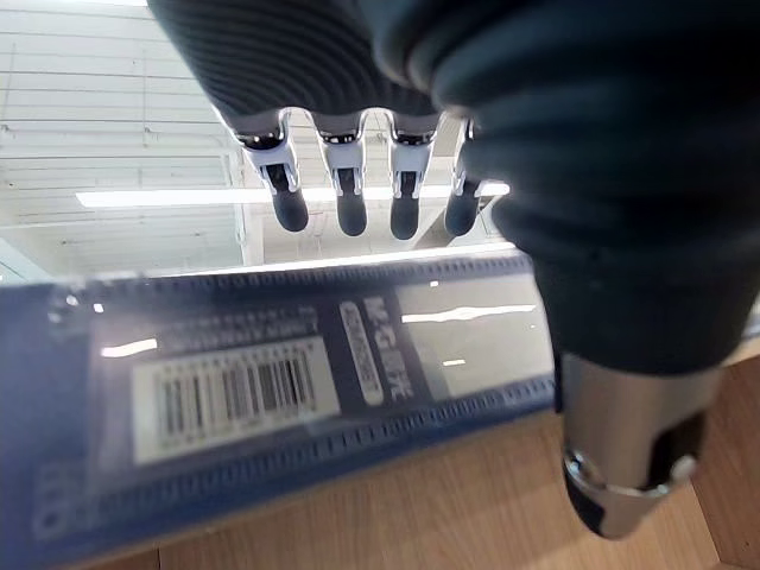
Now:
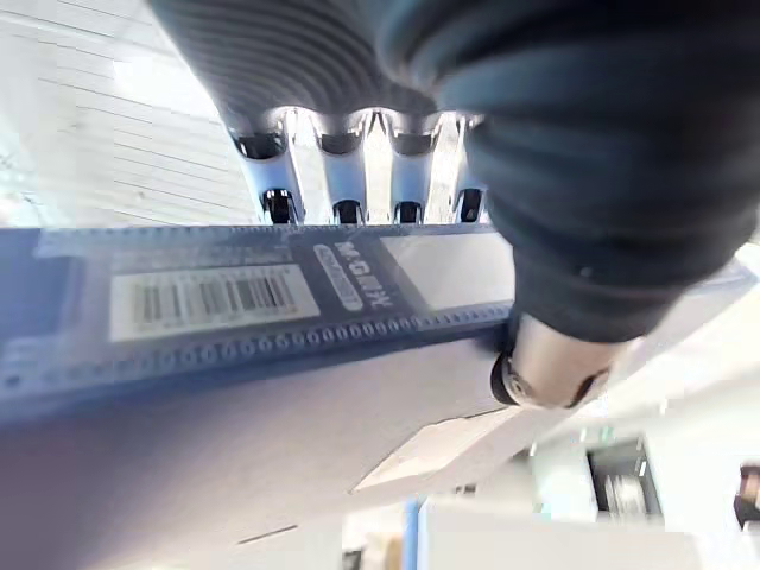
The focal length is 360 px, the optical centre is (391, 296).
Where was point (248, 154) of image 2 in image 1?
on the gripper
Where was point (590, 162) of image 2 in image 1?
on the gripper
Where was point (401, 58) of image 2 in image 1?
on the gripper
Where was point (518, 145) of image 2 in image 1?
on the gripper
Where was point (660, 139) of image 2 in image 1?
on the gripper
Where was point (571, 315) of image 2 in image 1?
on the gripper
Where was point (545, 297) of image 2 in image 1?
on the gripper
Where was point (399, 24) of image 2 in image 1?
on the gripper
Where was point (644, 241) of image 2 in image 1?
on the gripper
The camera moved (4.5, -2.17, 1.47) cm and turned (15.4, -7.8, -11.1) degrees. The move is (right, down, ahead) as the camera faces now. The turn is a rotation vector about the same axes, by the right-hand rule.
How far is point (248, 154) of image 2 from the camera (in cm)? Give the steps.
In image 1: it moves with the camera, so can't triangulate
Depth ≈ 11.0 cm
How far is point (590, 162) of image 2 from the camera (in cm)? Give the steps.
In image 1: it moves with the camera, so can't triangulate
Depth ≈ 5.3 cm
